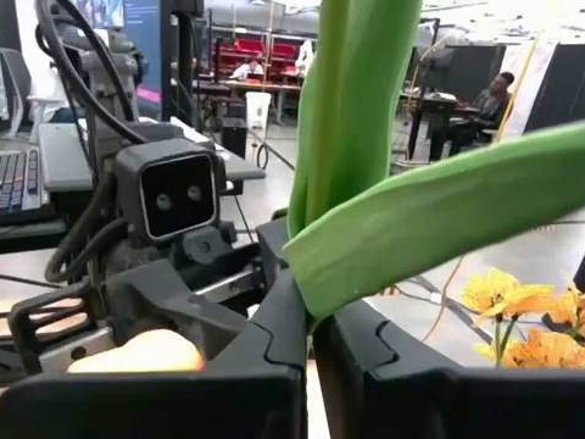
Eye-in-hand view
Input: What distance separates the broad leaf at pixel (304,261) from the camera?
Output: 3.2 inches
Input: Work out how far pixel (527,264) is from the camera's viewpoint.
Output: 125.4 inches
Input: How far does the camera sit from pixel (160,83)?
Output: 27.0 inches
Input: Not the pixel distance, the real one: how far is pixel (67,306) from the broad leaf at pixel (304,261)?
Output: 5.8 inches
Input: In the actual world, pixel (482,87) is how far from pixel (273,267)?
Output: 208.7 inches
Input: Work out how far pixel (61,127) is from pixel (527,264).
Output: 131.0 inches
